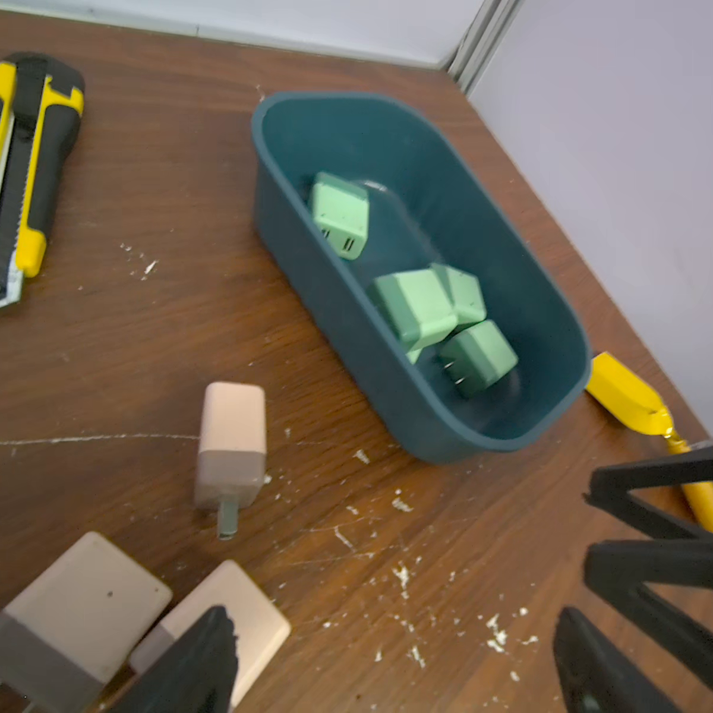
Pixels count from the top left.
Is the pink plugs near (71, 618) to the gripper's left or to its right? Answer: Left
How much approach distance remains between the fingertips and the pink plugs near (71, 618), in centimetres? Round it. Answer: Approx. 3 centimetres
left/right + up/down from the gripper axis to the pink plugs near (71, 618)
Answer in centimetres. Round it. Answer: Left by 11 centimetres, then down by 4 centimetres
